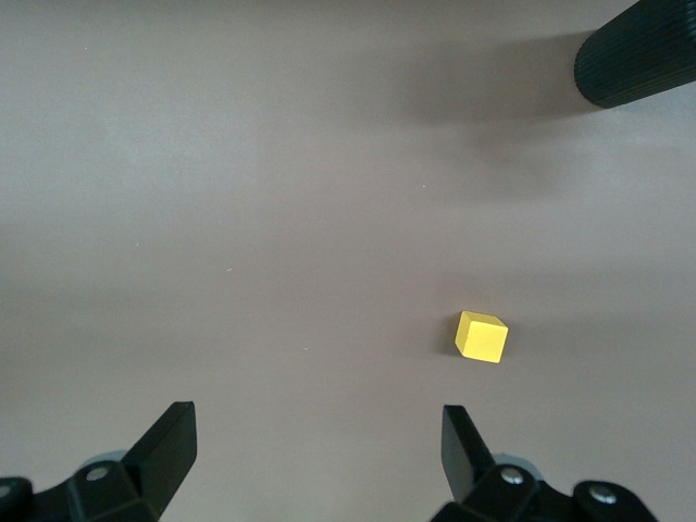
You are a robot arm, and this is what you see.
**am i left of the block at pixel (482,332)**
Yep.

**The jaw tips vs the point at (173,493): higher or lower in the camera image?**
Higher.

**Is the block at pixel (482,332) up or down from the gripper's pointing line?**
Down.

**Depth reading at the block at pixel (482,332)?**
About 530mm.

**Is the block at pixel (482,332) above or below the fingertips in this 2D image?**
Above.

